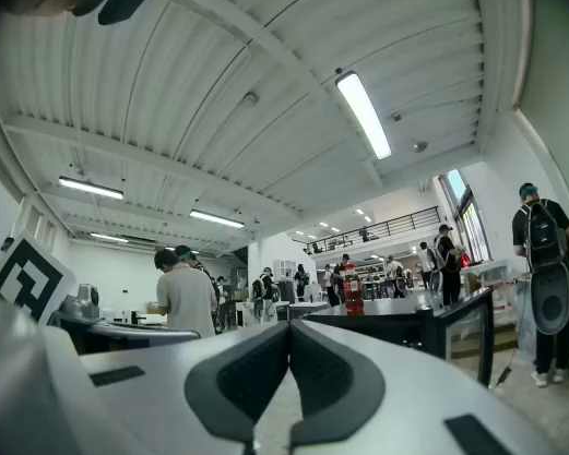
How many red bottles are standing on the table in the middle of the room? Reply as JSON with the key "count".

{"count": 1}

What's farther from the viewpoint: pixel (184, 289) or the red can at (352, 297)?

pixel (184, 289)

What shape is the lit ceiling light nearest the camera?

It is a long, narrow rectangle.

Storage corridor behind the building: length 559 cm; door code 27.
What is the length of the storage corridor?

559 cm

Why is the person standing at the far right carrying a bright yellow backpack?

The backpack on the person at the far right is black, not bright yellow.

